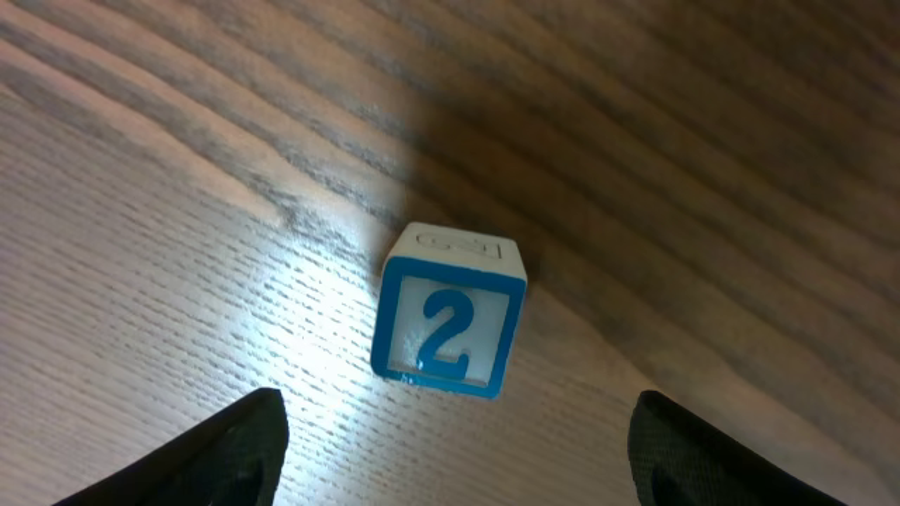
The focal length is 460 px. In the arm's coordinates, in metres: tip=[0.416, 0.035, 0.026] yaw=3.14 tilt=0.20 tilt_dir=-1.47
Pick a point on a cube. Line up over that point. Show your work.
Cube: pixel (454, 280)
Going straight down, the gripper lands at: (449, 400)
Offset right in the image ≈ 0.001 m
Offset up in the image ≈ 0.028 m
Image right, in the arm's axes = (cos(yaw), sin(yaw)) = (cos(3.14), sin(3.14)) = (-1.000, 0.002)
Image up, in the arm's axes = (-sin(yaw), cos(yaw)) = (-0.002, -1.000)
Move = offset right × image right + offset up × image up = 0.001 × (-1.000, 0.002) + 0.028 × (-0.002, -1.000) = (-0.001, -0.028) m
New position = tip + move = (0.416, 0.035) + (-0.001, -0.028) = (0.415, 0.007) m
Length of the move = √((-0.001)² + (-0.028)²) = 0.028 m
Lined up before the move (within 0.02 m)? 0.028 ≥ 0.02, so no
